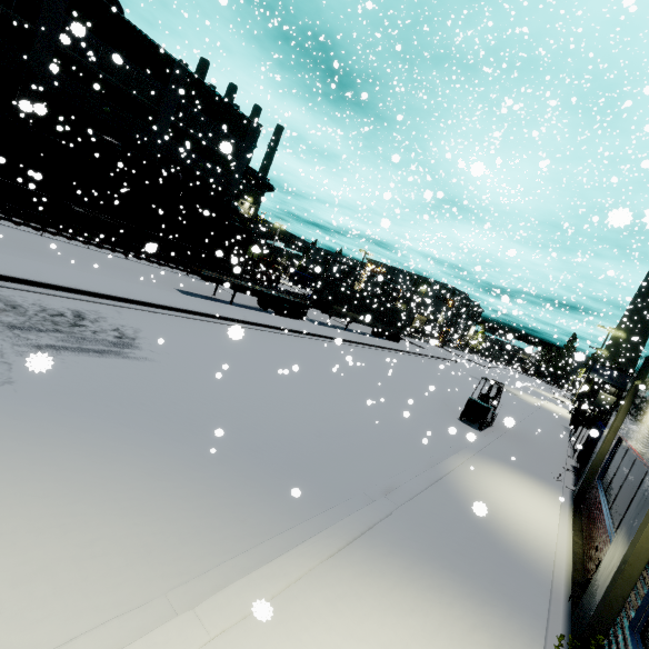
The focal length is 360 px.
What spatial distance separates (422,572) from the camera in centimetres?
506

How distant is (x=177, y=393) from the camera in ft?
26.5

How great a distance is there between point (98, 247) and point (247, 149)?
1978cm

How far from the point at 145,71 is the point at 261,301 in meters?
19.7

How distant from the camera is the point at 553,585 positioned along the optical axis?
20.6ft

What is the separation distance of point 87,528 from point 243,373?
22.8 ft

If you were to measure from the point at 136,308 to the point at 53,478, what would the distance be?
9.56 meters

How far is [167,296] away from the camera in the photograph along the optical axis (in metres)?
16.1

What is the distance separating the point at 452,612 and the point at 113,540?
4.23m

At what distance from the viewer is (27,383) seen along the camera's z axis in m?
6.29

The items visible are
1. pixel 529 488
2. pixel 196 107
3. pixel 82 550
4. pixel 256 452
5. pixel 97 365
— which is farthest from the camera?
pixel 196 107

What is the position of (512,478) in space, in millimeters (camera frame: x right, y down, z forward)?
(5631, 4596, 10476)

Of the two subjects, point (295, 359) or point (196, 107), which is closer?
point (295, 359)

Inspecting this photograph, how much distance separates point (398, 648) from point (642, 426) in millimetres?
8018

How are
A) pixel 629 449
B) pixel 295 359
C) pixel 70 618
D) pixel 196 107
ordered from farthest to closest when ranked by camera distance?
pixel 196 107, pixel 295 359, pixel 629 449, pixel 70 618

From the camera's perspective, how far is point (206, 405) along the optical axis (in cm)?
808

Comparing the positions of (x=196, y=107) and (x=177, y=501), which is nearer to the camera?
(x=177, y=501)

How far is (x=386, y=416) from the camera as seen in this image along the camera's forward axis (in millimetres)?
12476

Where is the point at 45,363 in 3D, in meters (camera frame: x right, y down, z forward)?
(-2.38, 0.34, 3.11)

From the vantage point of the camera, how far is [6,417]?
5.31 metres

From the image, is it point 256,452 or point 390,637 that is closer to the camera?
point 390,637

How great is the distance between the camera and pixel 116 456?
5.40 m

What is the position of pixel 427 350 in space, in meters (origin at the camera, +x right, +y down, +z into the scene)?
(13.12, 3.34, 44.87)
